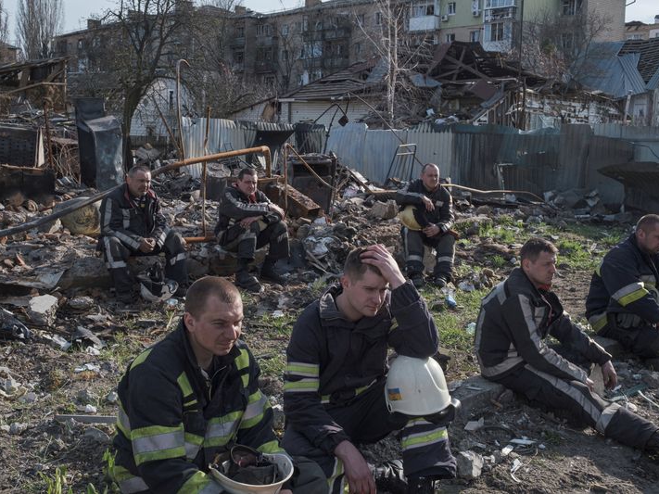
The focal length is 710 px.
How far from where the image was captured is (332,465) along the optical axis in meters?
3.53

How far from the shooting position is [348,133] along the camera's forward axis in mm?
21975

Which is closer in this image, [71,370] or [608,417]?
[608,417]

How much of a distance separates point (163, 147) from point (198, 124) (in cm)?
407

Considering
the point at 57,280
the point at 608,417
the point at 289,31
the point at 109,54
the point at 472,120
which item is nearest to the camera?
the point at 608,417

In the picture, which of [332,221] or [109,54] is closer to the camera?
[332,221]

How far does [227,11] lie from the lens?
1972 inches

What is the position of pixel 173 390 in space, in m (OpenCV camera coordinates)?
(-0.64, 0.59, 2.90)

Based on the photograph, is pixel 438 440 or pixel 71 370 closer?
pixel 438 440

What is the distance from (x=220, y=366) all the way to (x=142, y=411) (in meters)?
0.43

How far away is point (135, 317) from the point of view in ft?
24.3

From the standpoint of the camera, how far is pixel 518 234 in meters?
13.4

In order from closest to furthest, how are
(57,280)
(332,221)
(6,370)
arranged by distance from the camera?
(6,370), (57,280), (332,221)

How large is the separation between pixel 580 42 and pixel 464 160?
30391mm

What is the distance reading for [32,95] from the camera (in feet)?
71.4

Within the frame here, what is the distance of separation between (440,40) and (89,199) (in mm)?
55348

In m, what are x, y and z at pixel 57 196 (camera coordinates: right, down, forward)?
(-4.79, -0.90, 12.41)

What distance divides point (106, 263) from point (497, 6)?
54016 millimetres

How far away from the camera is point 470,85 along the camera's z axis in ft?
106

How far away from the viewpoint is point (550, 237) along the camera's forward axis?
13.2m

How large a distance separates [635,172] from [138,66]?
829 inches

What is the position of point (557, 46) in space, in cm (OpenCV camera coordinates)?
(1489, -1308, 4627)

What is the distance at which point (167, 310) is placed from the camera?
301 inches
